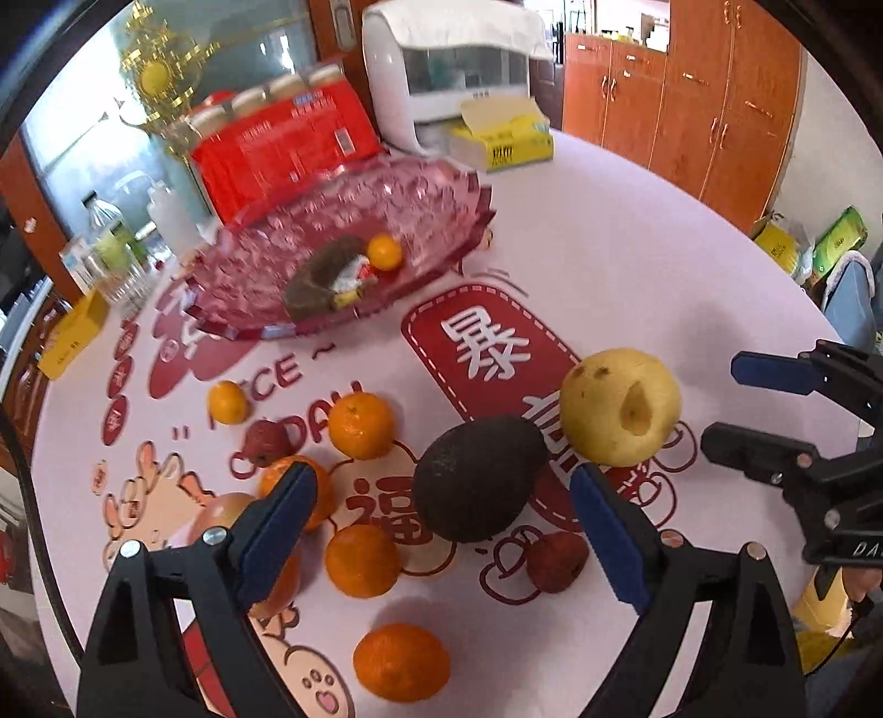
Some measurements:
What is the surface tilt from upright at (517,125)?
62°.

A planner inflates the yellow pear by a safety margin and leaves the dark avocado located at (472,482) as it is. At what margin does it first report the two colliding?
0.5 in.

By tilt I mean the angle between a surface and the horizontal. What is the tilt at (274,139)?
72°.

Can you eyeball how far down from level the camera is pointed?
53°.

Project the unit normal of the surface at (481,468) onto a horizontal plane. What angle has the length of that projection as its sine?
23°.

